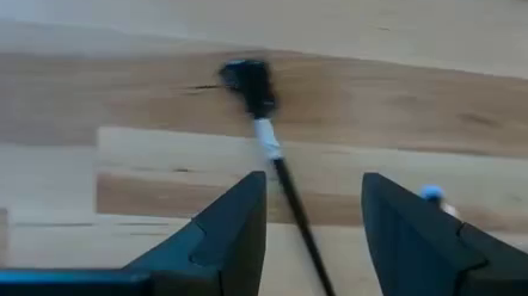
The estimated depth of the brush near [277, 165] from the camera is 19.4 cm.
Measured sideways from the fingers, the position of the brush near [277, 165] is 1.5 cm to the left.
